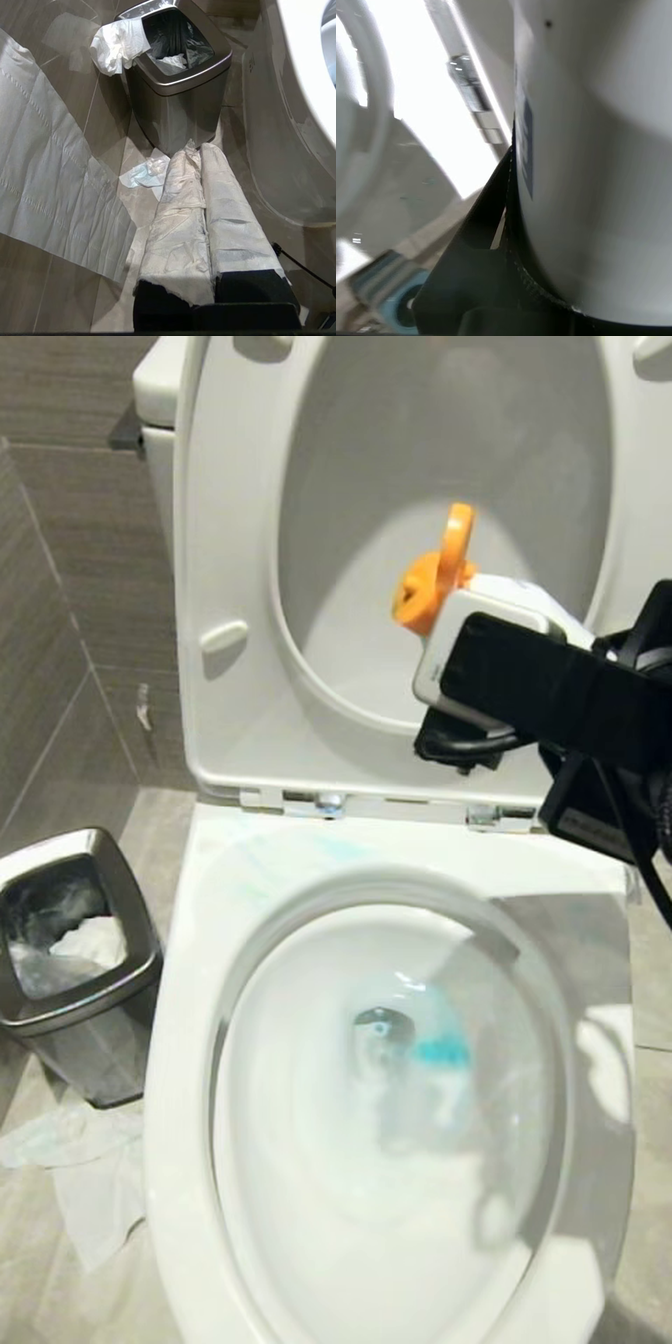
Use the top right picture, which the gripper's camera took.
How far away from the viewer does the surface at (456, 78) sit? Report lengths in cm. 38.0 centimeters
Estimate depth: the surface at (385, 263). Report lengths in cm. 76.5 centimeters
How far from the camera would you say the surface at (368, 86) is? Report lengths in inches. 15.3 inches
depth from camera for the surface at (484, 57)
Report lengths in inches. 13.4 inches
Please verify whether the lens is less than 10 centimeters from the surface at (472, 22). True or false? False
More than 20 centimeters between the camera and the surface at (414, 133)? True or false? True
